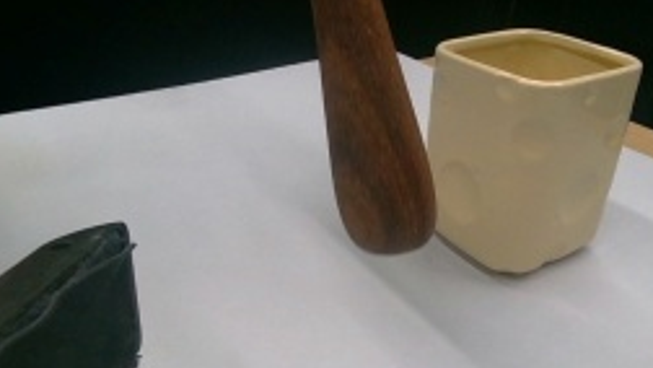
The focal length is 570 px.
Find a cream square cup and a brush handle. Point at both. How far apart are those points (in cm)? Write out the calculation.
Cream square cup: pixel (527, 149), depth ≈ 25.7 cm
Brush handle: pixel (366, 115), depth ≈ 16.4 cm
Difference in the image plane ≈ 7.5 cm
Depth difference = 25.7 - 16.4 = 9.3 cm
Total distance = √(difference in the image plane² + depth difference²) = √(7.5² + 9.3²) = 11.9 cm
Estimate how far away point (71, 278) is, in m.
0.07
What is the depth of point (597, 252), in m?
0.32
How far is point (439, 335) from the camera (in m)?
0.26
